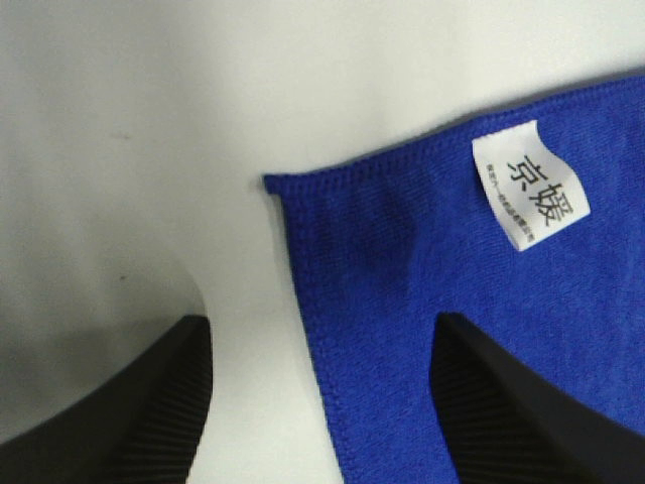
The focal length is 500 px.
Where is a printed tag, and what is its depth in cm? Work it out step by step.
Pixel: (536, 196)
Edge pixels: (503, 130), (554, 232)
Apparent size = √((554 − 503)² + (232 − 130)²) = 114 px
Physical size ≈ 3.3 cm
Distance from the camera = focal length × physical size ÷ apparent size = 500 × 3.3 ÷ 114 = 14.5 cm
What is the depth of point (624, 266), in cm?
19.0
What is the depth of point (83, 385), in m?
0.116
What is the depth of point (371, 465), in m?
0.161
